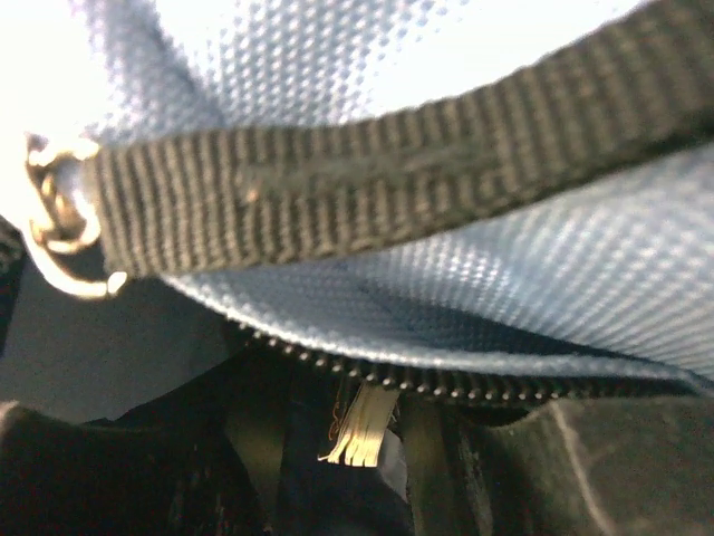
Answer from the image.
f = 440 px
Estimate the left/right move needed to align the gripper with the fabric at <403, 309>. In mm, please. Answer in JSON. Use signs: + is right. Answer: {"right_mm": 13}
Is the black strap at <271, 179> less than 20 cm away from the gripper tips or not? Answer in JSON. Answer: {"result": true}
